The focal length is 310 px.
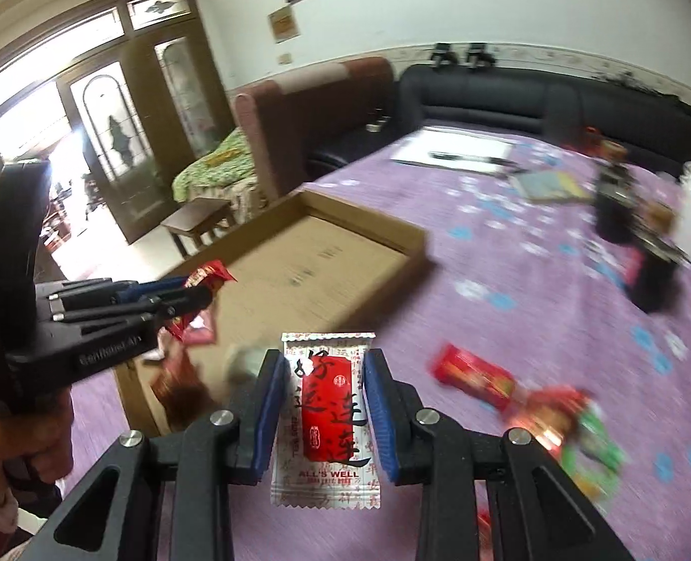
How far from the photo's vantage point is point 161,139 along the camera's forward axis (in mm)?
2435

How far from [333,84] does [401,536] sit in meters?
1.629

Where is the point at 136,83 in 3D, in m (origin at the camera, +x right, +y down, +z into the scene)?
(-1.951, -1.892, 1.981)

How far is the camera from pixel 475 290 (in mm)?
260

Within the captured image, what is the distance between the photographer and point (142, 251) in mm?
2293

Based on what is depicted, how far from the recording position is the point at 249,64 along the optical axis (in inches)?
91.45

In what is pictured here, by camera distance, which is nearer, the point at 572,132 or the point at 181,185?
the point at 572,132

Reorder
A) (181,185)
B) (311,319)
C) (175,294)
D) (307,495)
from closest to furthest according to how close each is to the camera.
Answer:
1. (307,495)
2. (175,294)
3. (311,319)
4. (181,185)

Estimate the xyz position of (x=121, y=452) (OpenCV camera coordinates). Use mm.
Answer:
(-54, 43, 52)

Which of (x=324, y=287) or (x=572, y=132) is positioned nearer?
(x=324, y=287)

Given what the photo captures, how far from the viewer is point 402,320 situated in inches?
9.99

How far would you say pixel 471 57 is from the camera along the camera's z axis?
3.665ft

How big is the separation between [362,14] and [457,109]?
967 mm

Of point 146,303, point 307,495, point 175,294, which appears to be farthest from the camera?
point 175,294

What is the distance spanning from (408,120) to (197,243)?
1212 mm

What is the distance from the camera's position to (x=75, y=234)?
287.0cm

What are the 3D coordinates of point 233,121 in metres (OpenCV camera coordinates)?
(-1.220, -1.768, 2.934)

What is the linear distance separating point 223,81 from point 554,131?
3156mm

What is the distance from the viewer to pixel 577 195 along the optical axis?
330 mm

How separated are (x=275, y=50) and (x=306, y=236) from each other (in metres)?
2.571

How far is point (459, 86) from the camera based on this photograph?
3.861 ft

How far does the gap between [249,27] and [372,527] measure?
315.9 cm

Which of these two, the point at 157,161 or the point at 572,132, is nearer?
the point at 572,132
